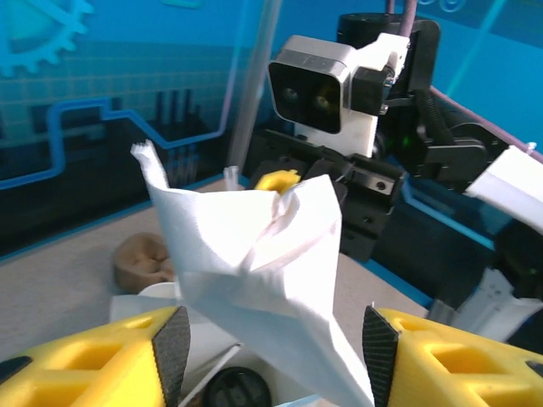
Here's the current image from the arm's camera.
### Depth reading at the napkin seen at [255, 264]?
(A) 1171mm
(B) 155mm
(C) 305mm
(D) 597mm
B

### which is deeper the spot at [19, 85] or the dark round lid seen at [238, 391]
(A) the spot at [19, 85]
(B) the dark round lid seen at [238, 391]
A

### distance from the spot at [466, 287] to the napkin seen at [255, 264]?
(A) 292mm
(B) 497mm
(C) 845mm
C

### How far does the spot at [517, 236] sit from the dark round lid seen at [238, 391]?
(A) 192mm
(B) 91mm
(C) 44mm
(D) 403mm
D

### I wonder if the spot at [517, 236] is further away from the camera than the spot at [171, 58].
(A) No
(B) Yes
A

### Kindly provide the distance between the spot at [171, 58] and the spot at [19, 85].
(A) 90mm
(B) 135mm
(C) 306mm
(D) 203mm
C

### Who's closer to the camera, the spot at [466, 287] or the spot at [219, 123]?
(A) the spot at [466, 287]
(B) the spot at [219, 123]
A

